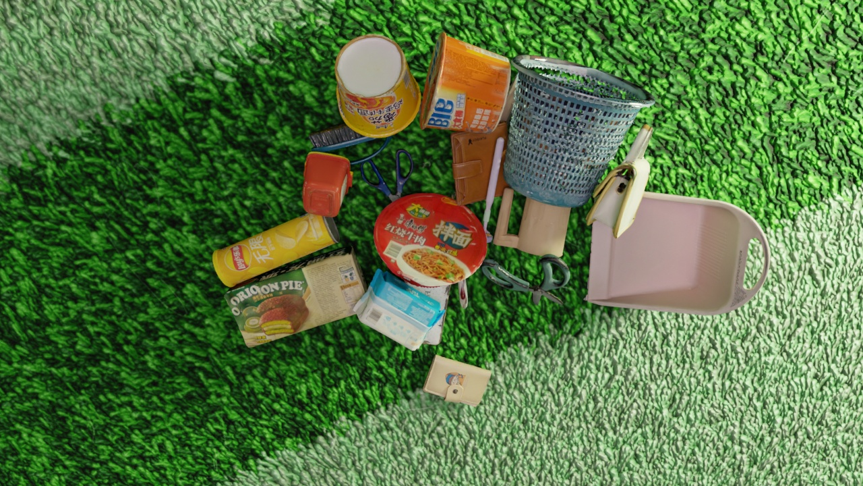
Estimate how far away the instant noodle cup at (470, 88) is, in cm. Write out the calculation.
Opposite edges: (446, 34), (422, 129)
True size ≈ 15.2 cm
Size in pixels = √((446 - 422)² + (129 - 34)²) = 98 px
Focal length ≈ 620 px
Depth = focal length · true size / size in pixels = 620 · 15.2 / 98 = 96.2 cm
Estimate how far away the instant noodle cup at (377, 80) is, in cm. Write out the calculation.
Opposite edges: (377, 34), (377, 138)
True size ≈ 16.2 cm
Size in pixels = 138 - 34 = 104 px
Depth = focal length · true size / size in pixels = 620 · 16.2 / 104 = 96.6 cm
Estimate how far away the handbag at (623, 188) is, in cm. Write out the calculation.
Opposite edges: (652, 128), (613, 236)
True size ≈ 18.6 cm
Size in pixels = √((652 - 613)² + (236 - 128)²) = 115 px
Depth = focal length · true size / size in pixels = 620 · 18.6 / 115 = 100.3 cm
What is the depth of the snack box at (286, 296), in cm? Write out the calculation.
Opposite edges: (233, 316), (362, 274)
True size ≈ 24.5 cm
Size in pixels = √((362 - 233)² + (316 - 274)²) = 136 px
Depth = focal length · true size / size in pixels = 620 · 24.5 / 136 = 111.7 cm
